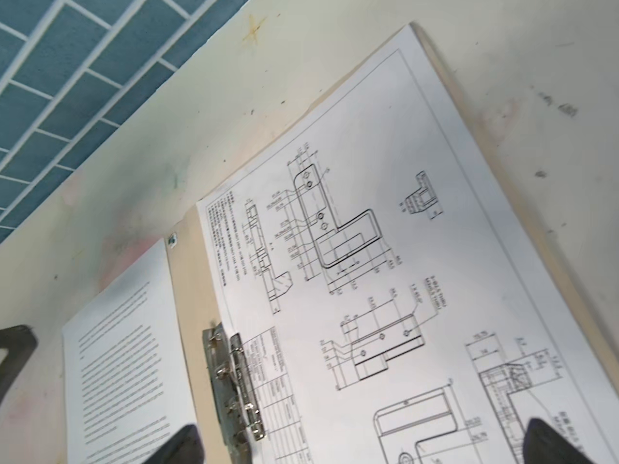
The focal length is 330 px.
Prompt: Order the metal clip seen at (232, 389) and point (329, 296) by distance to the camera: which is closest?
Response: point (329, 296)

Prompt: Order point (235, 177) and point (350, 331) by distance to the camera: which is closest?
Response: point (350, 331)

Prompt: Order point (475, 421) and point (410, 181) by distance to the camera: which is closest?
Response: point (475, 421)

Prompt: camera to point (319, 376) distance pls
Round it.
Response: around 21 cm

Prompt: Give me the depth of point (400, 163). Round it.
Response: around 20 cm

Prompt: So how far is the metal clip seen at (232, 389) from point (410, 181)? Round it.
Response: around 19 cm

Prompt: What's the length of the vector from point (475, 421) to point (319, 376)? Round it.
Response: around 10 cm

